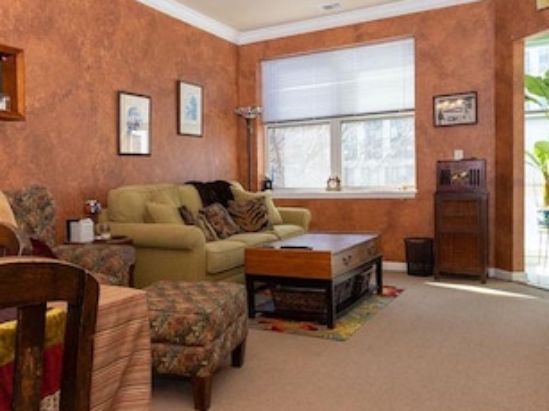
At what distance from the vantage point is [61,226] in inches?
165

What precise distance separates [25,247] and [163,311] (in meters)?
1.07

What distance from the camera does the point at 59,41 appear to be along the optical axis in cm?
413

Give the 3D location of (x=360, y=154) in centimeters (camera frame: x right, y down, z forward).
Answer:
(96, -60, 656)

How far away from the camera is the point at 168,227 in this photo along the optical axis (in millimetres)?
4017

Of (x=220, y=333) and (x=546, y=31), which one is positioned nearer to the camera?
(x=220, y=333)

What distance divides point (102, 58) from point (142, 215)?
1.44m

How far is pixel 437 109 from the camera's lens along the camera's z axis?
6012 millimetres

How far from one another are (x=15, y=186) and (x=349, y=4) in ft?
13.3

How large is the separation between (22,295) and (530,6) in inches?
224

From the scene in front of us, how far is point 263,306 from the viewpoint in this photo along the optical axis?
4506 millimetres

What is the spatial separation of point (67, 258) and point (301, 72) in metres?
4.15

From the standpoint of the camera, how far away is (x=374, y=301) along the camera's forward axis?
4678 mm

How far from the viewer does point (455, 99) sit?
5919 mm

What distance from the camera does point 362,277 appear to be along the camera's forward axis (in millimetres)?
4790

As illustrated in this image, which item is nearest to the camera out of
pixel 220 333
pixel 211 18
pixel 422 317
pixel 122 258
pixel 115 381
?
pixel 115 381

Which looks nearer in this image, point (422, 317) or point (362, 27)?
point (422, 317)

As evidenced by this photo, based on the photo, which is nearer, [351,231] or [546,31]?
[546,31]

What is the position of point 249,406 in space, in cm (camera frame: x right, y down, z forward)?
(-13, 94, 256)

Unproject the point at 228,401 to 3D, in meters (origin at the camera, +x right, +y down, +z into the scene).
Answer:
(-0.24, 0.94, 2.61)

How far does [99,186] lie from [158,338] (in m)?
2.44

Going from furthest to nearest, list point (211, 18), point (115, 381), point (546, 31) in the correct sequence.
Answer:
point (211, 18) → point (546, 31) → point (115, 381)

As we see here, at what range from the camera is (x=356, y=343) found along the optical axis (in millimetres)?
3529
